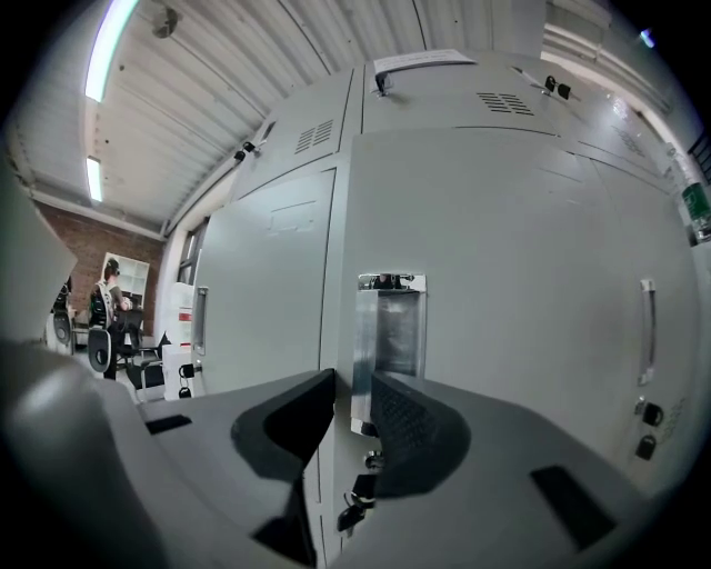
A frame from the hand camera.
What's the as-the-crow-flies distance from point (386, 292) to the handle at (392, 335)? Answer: 3.1 centimeters
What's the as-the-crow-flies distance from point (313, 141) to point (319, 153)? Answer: 4.5 centimeters
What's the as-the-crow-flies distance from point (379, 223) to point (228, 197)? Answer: 36.9 centimeters
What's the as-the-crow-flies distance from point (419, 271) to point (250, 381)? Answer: 21.5 centimeters
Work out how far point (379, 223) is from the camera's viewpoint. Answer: 13.4 centimeters
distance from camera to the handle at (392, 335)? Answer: 11.8 centimeters
